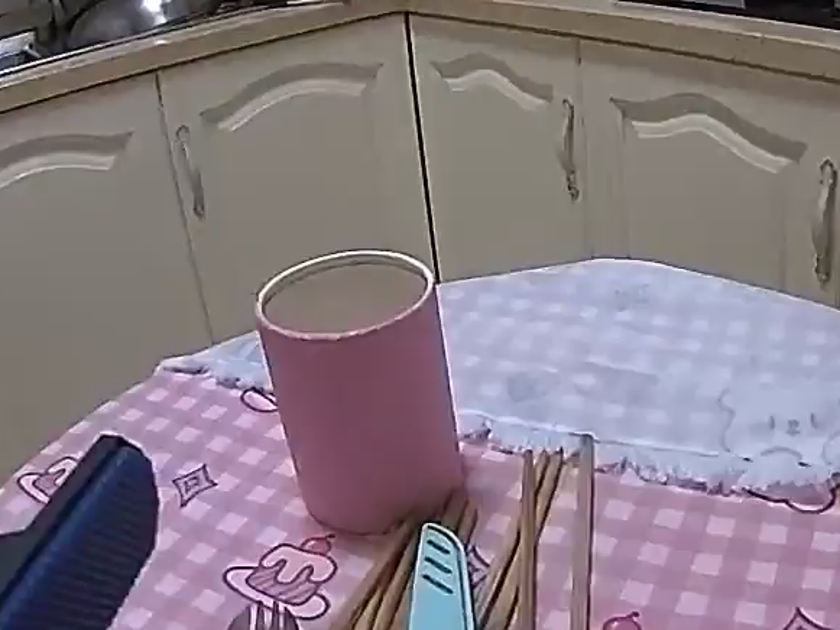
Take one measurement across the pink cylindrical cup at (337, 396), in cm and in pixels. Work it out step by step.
True size ≈ 7.6 cm
Edge pixels: (278, 405), (449, 380)
Size in pixels = sqrt((449 - 278)^2 + (405 - 380)^2) = 173 px
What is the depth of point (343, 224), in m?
1.468
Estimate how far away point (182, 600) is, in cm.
34.6
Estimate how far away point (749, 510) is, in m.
0.380
